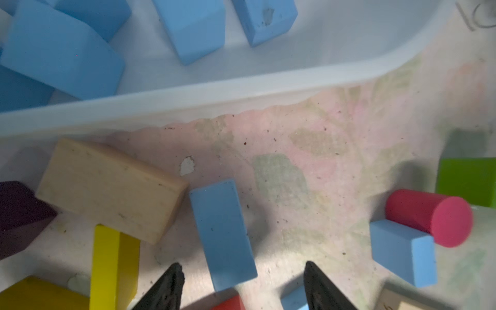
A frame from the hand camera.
Does a forward move of 0.008 m take the gripper's fingertips past the sky-blue block seen at column 216, row 206?
No.
gripper close to the blue block seen at column 193, row 20: should it move right or left to back off?
right
Is the sky-blue block seen at column 216, row 206 to the left of the parallel jaws?
Yes.
For the blue block seen at column 193, row 20 to reach the sky-blue block seen at column 216, row 206, which vertical direction in the image does it need to move?
down
